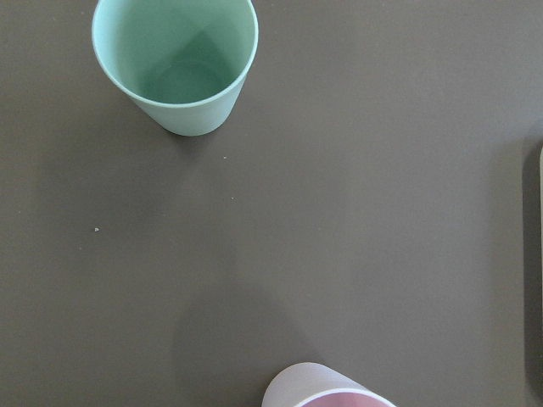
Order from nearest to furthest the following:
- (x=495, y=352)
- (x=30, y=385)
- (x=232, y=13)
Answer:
(x=232, y=13)
(x=30, y=385)
(x=495, y=352)

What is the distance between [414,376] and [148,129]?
0.790 feet

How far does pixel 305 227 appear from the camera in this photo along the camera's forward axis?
0.265m

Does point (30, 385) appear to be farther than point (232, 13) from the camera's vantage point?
Yes

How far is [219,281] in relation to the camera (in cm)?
25.4

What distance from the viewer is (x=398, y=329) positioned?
264 mm

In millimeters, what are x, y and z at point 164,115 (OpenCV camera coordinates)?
(-55, -46, 201)

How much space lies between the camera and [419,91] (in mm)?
287

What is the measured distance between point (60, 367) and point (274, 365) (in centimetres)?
13.0

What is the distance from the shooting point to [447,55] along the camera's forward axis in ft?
0.962

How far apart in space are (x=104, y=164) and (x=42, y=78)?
70mm

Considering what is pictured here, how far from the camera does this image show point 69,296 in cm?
24.2

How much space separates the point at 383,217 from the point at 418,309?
0.067 m

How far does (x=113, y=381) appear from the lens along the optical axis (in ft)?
0.786

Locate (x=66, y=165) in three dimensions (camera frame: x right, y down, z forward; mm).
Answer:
(-131, -26, 251)

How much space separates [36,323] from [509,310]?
311 millimetres

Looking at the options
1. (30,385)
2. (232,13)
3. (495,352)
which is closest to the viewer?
(232,13)

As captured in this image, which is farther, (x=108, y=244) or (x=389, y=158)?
(x=389, y=158)

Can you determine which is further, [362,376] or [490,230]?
[490,230]

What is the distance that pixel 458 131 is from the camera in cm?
28.7

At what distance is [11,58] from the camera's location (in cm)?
25.5

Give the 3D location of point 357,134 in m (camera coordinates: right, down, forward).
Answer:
(0.060, -0.050, 0.277)

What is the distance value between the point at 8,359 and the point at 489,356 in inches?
12.16
